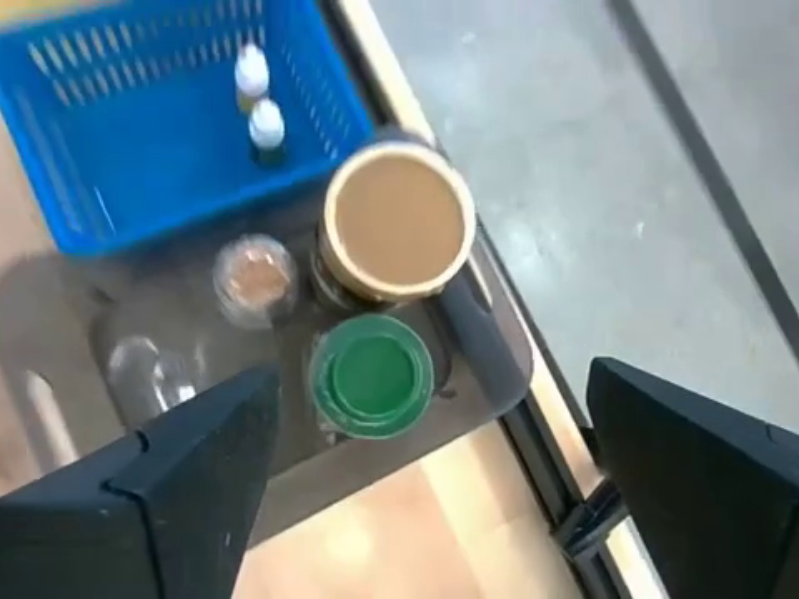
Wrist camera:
<question>How much jaw opening does the green lid require? Use m. Digits only.</question>
<answer>0.045</answer>
<question>How far should the jaws open to grab the brown cup? Use m. Digits only.</question>
<answer>0.059</answer>
<question>Estimate the distance from the camera to the small jar at (268,122). Use m. Digits only.</question>
<answer>0.277</answer>
